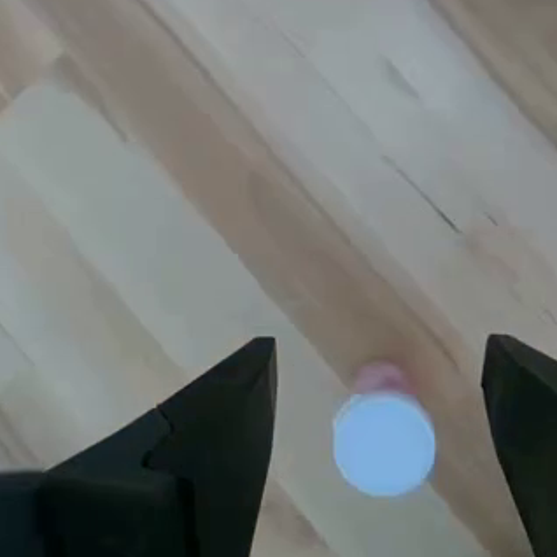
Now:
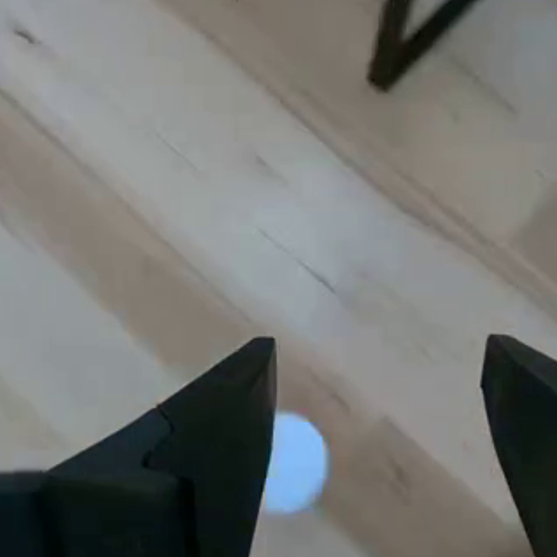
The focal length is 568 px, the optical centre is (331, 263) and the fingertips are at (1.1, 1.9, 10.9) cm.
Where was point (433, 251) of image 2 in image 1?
out of view
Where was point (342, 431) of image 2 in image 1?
[448, 391]
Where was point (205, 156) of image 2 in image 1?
[331, 59]
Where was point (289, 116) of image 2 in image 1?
[433, 13]
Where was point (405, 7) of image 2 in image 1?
out of view
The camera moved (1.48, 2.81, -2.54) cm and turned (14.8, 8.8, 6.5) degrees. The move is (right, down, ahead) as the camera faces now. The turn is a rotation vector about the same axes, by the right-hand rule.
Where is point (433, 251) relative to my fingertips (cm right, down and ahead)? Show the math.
Same point in image 1: out of view, so can't triangulate
Depth ≈ 23.9 cm
Right of the camera = (x − centre x) × depth / focal length = (433 − 331) × 23.9 / 568 = 4.3 cm
Down from the camera = (y − centre y) × depth / focal length = (251 − 263) × 23.9 / 568 = -0.5 cm
From the fingertips = (right, down, depth) − fingertips = (4.3, -0.5, 23.9) − (1.1, 1.9, 10.9) = (3.2, -2.4, 13.0) cm
Between the fingers? no
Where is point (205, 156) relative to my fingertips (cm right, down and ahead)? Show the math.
Same point in image 1: (331, 59)
Lens distortion: small
Corrected for the turn = (331, 59) rotated by (-14.8, -8.8, -6.5) degrees = (231, 218)
Disparity in y = 218 − 156 = 62 px
Pixels from centre = 218 − 263 = -45 px
Depth = (focal length × move down − pixels from centre × move ahead) / disparity = (568 × 2.81 − (-45) × (-2.54)) / 62 = (1596.08 − 114.3) / 62 = 1481.78 / 62 = 23.9 cm
Right of the camera = (x − centre x) × depth / focal length = (205 − 331) × 23.9 / 568 = -5.3 cm
Down from the camera = (y − centre y) × depth / focal length = (156 − 263) × 23.9 / 568 = -4.5 cm
From the fingertips = (right, down, depth) − fingertips = (-5.3, -4.5, 23.9) − (1.1, 1.9, 10.9) = (-6.4, -6.4, 13.0) cm
Between the fingers? no
